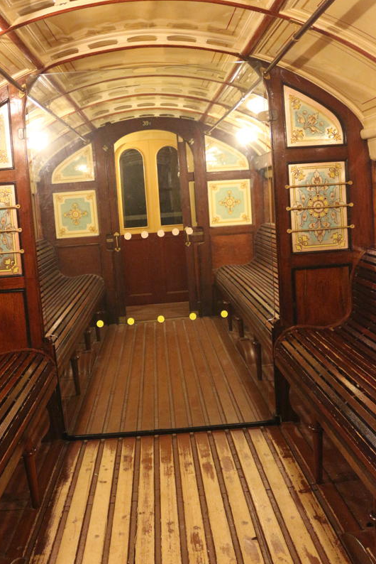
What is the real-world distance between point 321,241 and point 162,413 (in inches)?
80.9

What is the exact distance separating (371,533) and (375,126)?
9.37 ft

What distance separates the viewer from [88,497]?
3.31 m

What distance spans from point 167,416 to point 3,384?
153 centimetres

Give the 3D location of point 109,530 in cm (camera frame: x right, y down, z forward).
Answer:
(-48, 151, 298)

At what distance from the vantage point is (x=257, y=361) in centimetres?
482

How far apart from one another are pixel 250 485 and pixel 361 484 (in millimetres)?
724

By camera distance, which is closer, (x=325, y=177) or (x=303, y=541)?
(x=303, y=541)

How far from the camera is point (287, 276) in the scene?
4122mm

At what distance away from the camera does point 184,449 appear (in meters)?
3.84

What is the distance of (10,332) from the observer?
3999mm

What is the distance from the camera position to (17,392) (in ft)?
10.7

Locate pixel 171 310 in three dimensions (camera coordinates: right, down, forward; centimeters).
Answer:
(-23, 38, 654)

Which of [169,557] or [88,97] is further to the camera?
[88,97]

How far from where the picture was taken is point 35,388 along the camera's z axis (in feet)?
11.2

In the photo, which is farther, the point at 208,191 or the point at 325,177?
the point at 208,191

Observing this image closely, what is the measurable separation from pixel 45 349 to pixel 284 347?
1.98m

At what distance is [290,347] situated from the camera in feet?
12.8

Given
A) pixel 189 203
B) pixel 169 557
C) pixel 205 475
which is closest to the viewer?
pixel 169 557

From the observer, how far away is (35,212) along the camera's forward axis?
437 cm

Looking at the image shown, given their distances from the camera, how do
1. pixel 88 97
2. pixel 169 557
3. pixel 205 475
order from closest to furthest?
pixel 169 557 → pixel 205 475 → pixel 88 97

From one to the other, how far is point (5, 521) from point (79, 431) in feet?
3.62

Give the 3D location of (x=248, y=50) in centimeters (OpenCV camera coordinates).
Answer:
(49, -185, 383)
